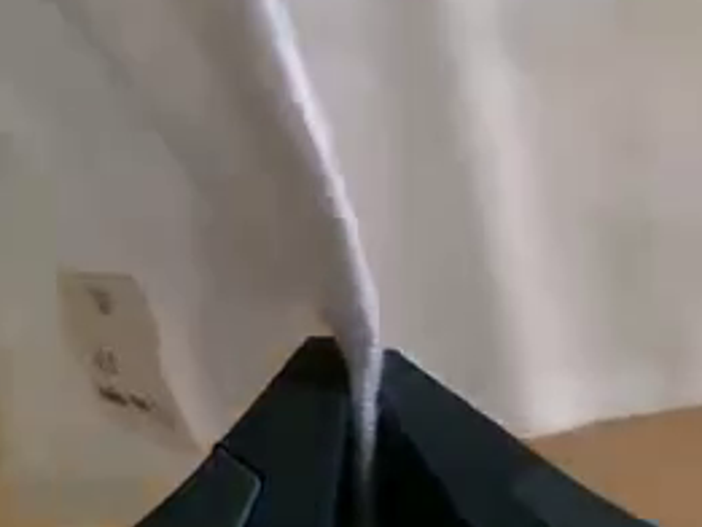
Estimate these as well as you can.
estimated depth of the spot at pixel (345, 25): 25.7cm
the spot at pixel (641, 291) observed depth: 26.3cm
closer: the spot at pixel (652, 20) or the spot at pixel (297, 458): The spot at pixel (297, 458)
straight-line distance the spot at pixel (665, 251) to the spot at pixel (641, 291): 1.4cm
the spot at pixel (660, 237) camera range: 26.2cm
